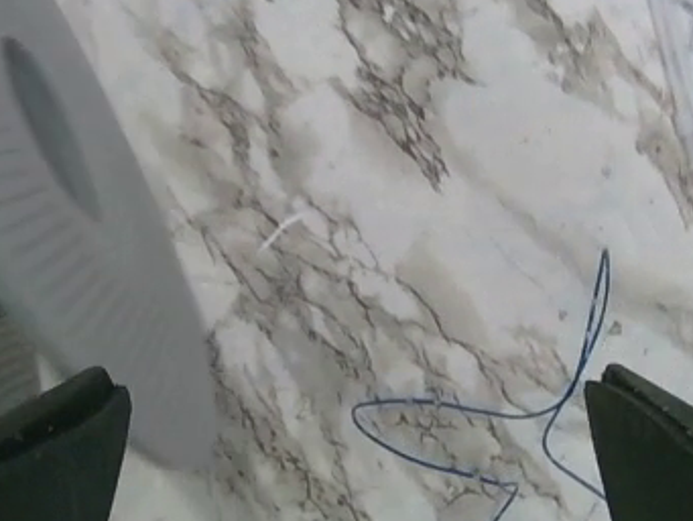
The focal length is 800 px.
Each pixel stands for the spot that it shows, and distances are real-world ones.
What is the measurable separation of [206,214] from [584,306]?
17.9cm

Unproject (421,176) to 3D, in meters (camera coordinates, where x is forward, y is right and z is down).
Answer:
(0.375, 0.035, -0.039)

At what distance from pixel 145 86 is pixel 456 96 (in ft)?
0.48

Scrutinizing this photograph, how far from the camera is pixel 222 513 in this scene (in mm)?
341

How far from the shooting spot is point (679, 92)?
0.39m

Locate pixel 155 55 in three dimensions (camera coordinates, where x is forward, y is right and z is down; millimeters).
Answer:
(383, -90, -96)

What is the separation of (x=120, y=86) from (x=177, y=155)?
0.04 metres

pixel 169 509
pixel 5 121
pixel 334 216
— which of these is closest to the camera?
pixel 5 121

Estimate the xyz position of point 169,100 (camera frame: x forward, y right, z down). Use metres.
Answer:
(0.378, -0.082, -0.074)

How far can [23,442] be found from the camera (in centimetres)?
11.0

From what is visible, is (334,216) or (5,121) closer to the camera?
(5,121)

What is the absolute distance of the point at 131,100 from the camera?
0.38 m

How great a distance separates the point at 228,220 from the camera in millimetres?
368

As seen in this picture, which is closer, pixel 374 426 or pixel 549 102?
pixel 374 426

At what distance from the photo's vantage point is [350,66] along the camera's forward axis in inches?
15.15

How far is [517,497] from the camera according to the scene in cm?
34.6

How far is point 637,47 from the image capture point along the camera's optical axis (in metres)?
0.39

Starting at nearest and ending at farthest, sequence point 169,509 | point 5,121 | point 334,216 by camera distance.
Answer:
point 5,121 < point 169,509 < point 334,216

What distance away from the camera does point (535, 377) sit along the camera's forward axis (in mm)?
357

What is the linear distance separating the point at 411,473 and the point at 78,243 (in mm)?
206

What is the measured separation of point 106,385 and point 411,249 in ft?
0.78

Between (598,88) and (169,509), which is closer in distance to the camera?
(169,509)

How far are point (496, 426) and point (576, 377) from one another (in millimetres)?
43
